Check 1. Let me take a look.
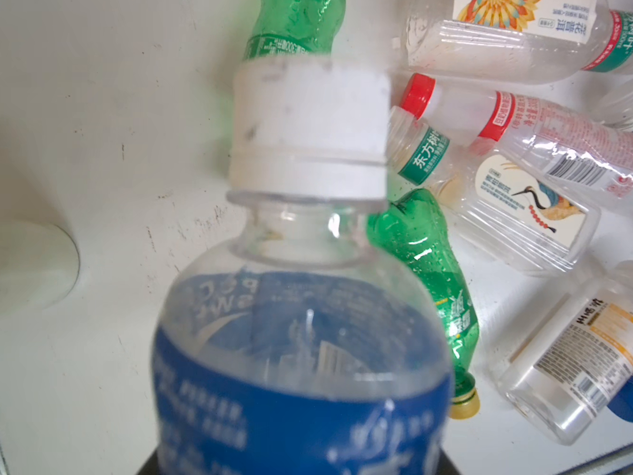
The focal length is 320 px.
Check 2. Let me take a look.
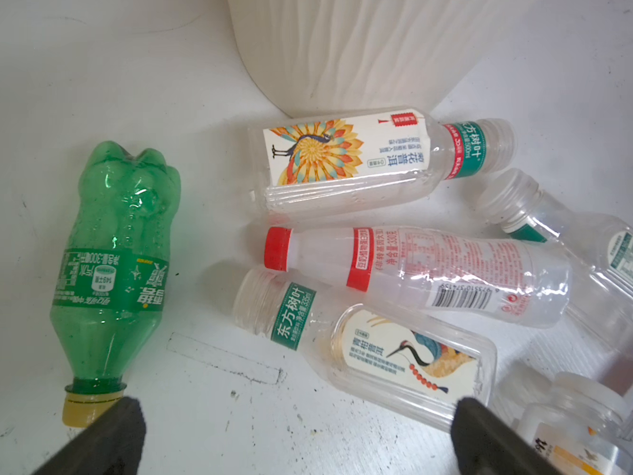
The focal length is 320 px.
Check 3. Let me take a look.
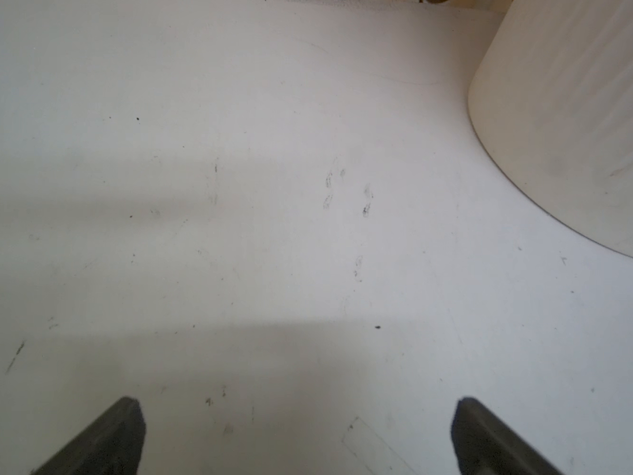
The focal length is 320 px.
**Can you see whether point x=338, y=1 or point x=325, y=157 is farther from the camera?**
Point x=338, y=1

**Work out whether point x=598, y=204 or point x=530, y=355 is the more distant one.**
Point x=598, y=204

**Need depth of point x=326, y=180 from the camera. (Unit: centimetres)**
20.5 cm

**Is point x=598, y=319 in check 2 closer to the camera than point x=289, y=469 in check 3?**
No

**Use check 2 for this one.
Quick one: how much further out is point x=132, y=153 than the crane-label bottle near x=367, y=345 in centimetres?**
6.3 cm

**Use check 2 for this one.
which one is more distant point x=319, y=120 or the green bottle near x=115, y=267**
Point x=319, y=120

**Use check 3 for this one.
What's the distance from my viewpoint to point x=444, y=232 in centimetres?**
20.1 cm

